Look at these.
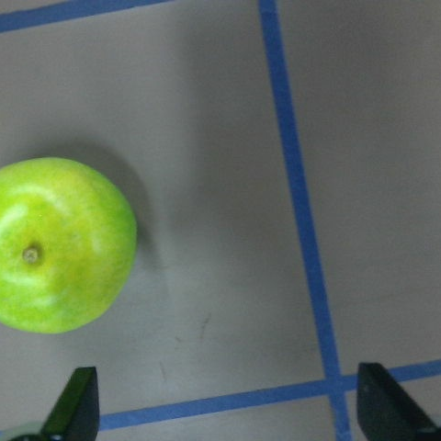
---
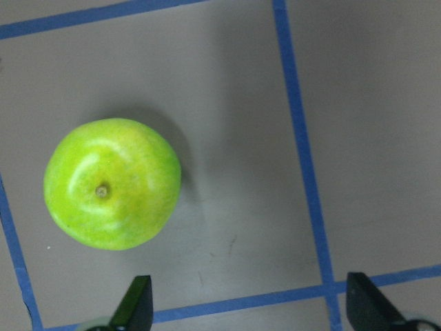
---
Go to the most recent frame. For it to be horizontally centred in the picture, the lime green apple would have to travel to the right.
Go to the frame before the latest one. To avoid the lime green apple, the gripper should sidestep right.
